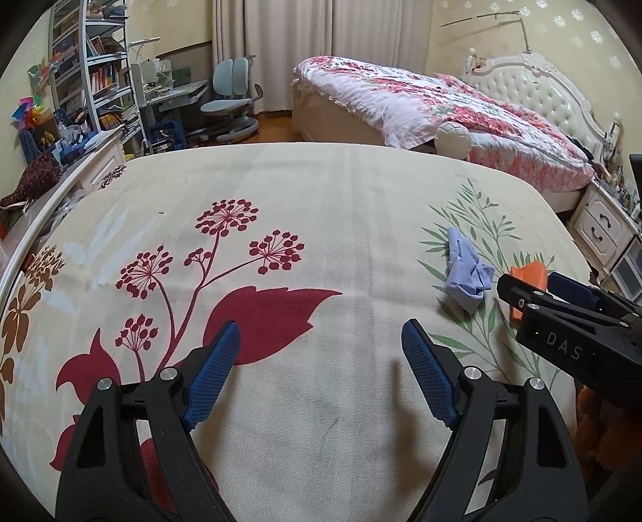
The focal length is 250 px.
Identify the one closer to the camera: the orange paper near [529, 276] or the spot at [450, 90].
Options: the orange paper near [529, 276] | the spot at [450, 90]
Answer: the orange paper near [529, 276]
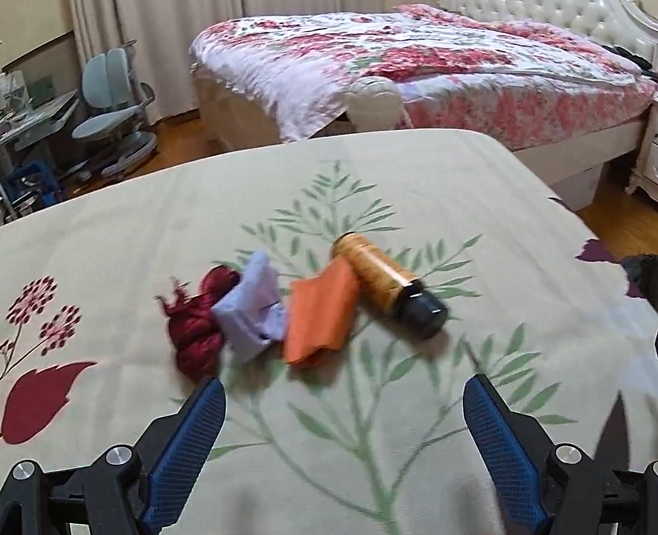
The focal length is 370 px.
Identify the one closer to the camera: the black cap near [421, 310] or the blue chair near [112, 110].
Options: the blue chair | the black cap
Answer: the black cap
